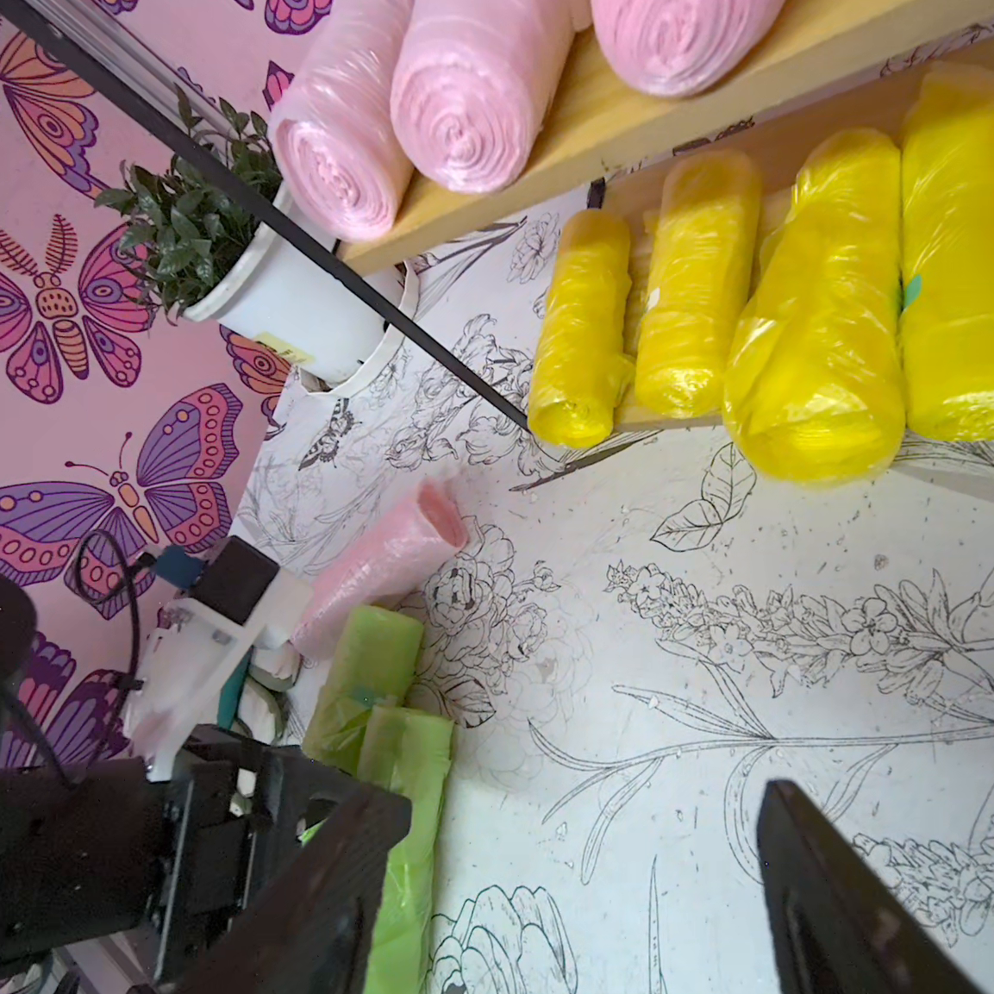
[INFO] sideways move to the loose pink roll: Left: 5.0 inches.
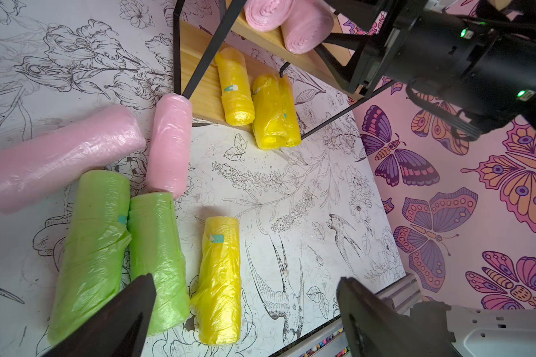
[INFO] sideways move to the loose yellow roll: Left: 1.4 inches.
